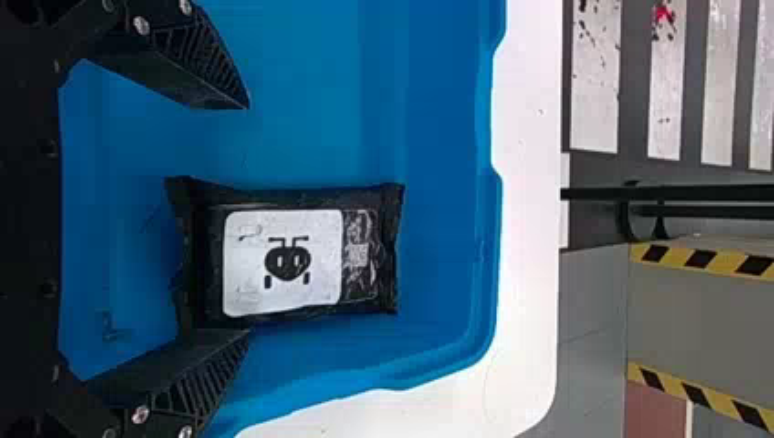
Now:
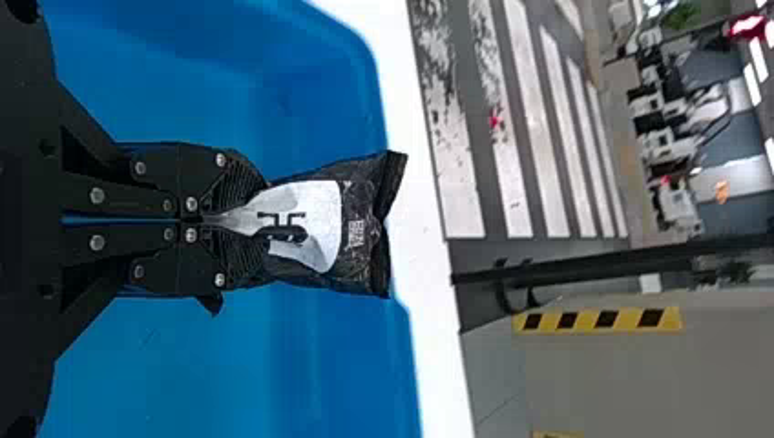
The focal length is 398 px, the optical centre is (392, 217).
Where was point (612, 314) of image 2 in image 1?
[764, 261]
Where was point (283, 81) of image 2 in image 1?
out of view
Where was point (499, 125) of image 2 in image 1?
[666, 17]
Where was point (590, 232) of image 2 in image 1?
[764, 164]
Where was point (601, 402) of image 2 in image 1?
[720, 351]
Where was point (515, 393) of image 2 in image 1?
[617, 321]
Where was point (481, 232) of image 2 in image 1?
[613, 148]
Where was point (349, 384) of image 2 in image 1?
[428, 246]
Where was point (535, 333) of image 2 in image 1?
[656, 265]
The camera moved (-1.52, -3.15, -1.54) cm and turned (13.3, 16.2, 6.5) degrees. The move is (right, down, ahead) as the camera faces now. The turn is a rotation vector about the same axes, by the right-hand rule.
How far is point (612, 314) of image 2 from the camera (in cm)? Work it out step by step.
Match in image 1: (764, 261)
Lens distortion: small
Without the rotation = (764, 261) rotated by (-13.3, -16.2, -6.5) degrees = (609, 310)
Disparity in y = 310 − 314 = -4 px, too small to triangulate
Estimated depth ≈ 189.0 cm
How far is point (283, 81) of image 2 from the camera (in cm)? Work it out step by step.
Match in image 1: out of view, so can't triangulate
Estimated depth ≈ 30.2 cm
